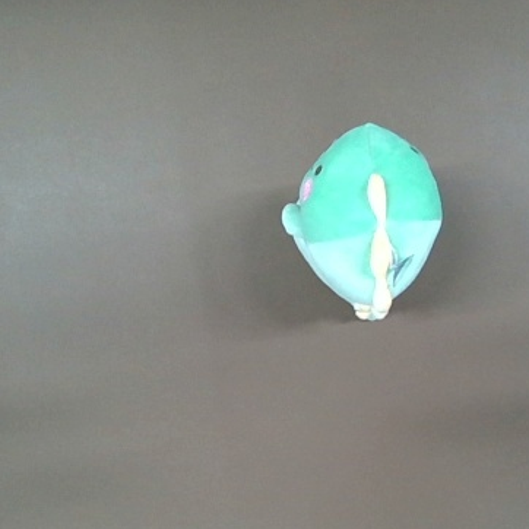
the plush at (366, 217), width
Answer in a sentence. A grasp on the plush at (366, 217) requires a jaw opening of about 107 millimetres.
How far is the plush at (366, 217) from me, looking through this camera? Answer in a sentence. From the viewpoint of this photo, the plush at (366, 217) is 379 millimetres away.
